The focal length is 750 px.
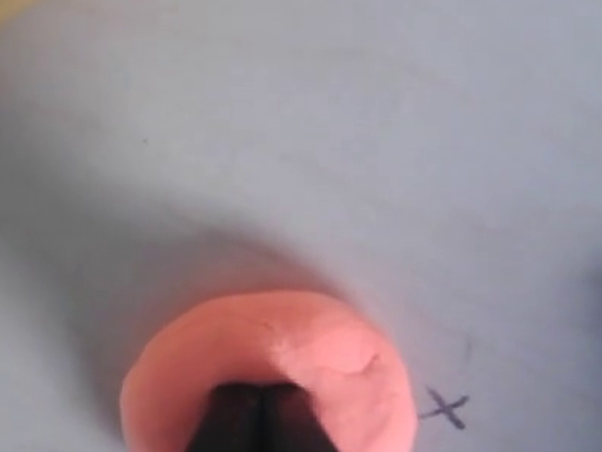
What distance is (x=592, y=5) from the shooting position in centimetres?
11.5

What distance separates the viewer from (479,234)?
0.416 ft

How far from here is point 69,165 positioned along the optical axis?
123 mm

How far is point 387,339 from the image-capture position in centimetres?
13.1

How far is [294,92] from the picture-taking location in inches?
4.70

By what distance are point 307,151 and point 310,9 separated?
22mm

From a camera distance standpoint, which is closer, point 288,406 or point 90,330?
point 288,406

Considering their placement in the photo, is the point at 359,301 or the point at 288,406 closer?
the point at 288,406

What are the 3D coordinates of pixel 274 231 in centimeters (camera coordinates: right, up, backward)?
(-0.5, -0.1, -12.7)

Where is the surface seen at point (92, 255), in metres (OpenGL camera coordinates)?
(-0.036, -0.005, -0.128)

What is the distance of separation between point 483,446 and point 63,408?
0.078 metres

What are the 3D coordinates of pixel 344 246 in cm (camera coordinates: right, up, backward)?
(0.7, -0.3, -12.8)

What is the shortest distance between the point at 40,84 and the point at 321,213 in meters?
0.050

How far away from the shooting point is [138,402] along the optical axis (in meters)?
0.123

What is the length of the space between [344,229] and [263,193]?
15 millimetres

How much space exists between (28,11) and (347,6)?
4.9 centimetres

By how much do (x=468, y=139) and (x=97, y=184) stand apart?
61mm

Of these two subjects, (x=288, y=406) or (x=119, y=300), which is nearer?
(x=288, y=406)

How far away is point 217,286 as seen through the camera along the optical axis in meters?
0.130

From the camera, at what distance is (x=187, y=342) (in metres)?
0.122

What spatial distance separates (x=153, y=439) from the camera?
12.1cm
